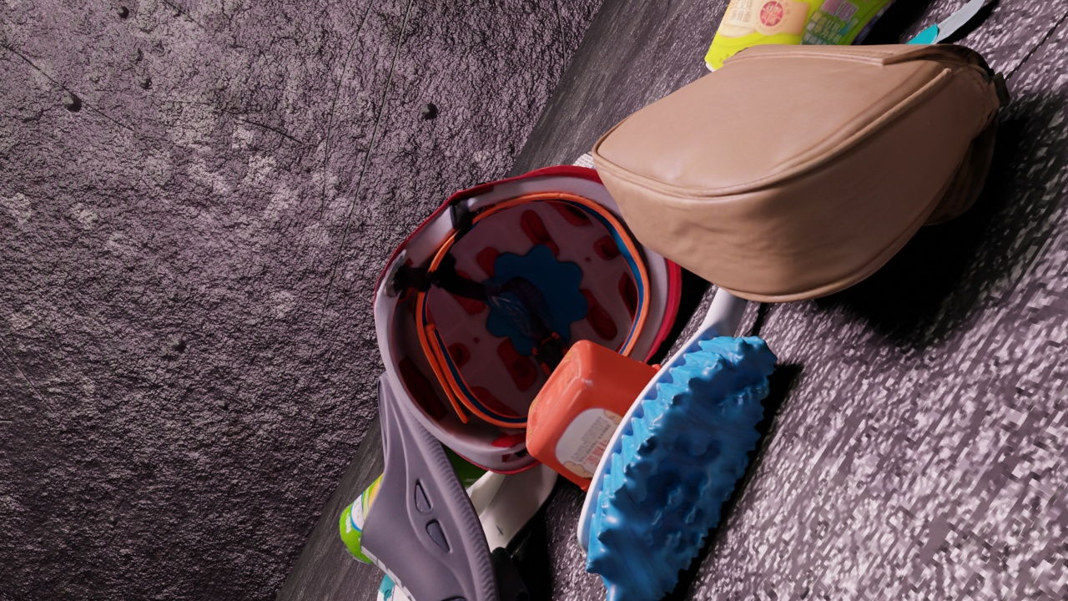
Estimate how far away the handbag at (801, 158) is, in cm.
39.8
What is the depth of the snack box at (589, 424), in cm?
51.9
